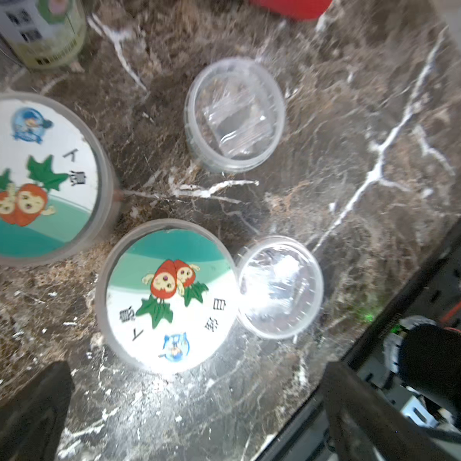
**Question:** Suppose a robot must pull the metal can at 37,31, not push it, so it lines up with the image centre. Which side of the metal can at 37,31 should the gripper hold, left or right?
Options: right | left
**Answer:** right

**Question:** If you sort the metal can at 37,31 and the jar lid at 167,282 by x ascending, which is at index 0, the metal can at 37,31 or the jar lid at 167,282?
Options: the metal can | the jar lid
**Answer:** the metal can

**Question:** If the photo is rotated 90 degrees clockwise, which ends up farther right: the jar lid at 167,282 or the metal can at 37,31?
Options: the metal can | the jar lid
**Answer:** the metal can

